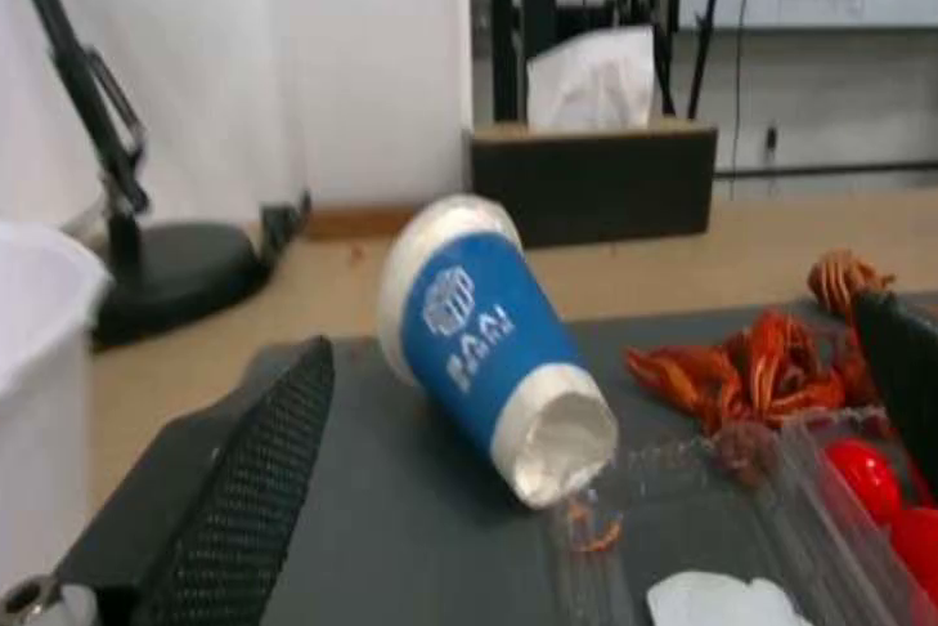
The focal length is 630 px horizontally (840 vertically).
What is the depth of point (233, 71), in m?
0.605
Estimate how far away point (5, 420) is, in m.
0.199
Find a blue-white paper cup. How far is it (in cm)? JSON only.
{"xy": [470, 329], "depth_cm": 29.2}
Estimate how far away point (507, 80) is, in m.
1.241
